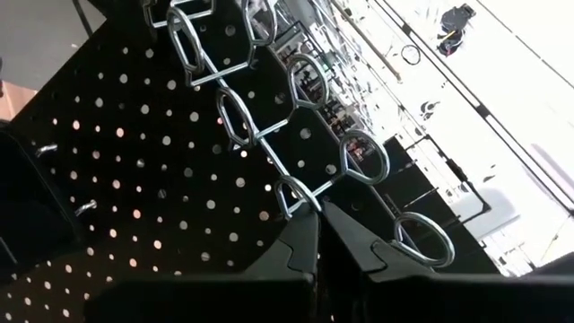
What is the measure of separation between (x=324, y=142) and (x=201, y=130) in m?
0.07

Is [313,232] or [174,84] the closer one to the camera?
[313,232]

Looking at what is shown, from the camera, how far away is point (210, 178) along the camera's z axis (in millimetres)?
179

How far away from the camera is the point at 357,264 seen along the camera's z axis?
61mm

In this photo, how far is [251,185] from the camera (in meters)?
0.17

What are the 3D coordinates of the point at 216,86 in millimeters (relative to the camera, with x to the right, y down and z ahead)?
(-43, -46, 173)

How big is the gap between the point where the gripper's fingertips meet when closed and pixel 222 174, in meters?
0.09

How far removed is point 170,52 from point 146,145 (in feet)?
0.20

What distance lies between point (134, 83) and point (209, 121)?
0.06 meters

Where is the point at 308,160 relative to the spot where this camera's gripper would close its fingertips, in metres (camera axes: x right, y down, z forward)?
(0.001, -0.020, 0.063)

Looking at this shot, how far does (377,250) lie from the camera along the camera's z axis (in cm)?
6.7

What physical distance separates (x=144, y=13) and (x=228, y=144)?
0.303 feet

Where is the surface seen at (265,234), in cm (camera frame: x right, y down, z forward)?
(-1.4, 4.3, 17.2)

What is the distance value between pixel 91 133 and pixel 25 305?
0.15m

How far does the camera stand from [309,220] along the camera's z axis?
86 mm

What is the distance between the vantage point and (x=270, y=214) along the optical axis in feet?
0.56

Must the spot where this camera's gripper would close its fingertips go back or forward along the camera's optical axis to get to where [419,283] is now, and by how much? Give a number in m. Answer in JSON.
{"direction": "back", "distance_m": 0.071}

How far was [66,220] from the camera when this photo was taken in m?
0.20

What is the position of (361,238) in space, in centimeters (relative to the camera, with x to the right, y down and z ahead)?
(1.9, 1.9, 7.3)

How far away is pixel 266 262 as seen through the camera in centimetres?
6.1

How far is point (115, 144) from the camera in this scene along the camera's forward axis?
7.62 inches

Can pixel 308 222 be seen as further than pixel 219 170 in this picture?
No

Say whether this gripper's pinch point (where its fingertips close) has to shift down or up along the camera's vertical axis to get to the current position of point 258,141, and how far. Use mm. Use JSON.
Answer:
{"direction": "up", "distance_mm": 31}
